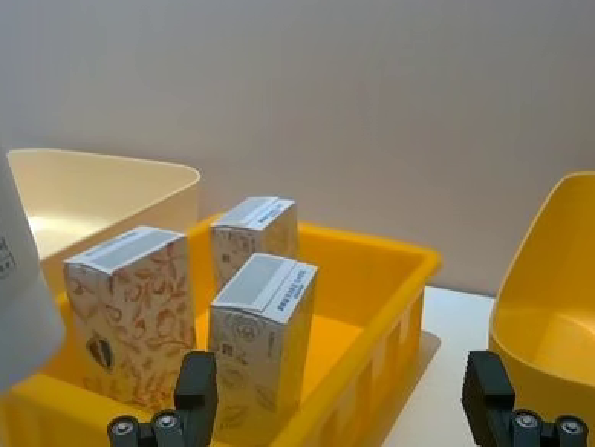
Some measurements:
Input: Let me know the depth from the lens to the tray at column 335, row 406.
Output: 0.263 meters
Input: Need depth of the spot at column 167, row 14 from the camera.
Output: 0.546 meters
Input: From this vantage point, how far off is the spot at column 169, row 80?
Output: 0.568 meters
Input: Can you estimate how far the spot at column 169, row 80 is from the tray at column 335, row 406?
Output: 0.396 meters
